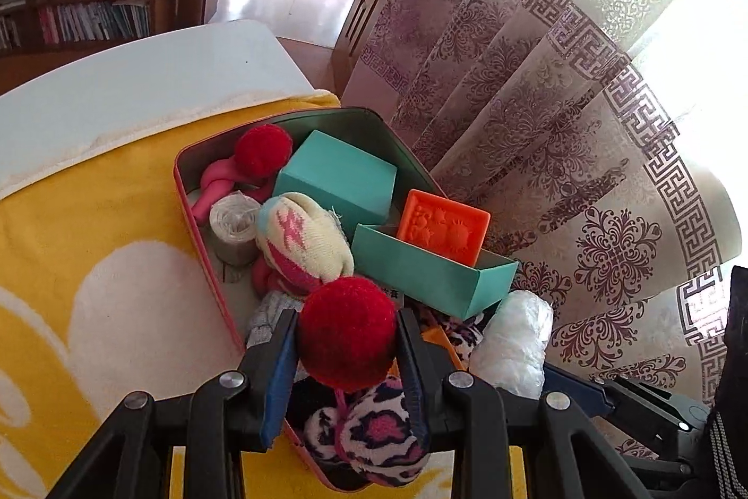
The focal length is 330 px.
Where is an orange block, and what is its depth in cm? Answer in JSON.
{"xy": [444, 225], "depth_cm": 19.4}
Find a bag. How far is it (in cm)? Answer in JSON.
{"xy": [513, 343], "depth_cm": 13.3}
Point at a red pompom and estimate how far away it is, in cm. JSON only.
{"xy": [346, 331], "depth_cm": 10.4}
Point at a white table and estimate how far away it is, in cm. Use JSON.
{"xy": [104, 93], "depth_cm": 27.0}
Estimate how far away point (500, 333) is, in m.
0.14
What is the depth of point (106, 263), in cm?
20.0
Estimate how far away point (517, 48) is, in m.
0.30
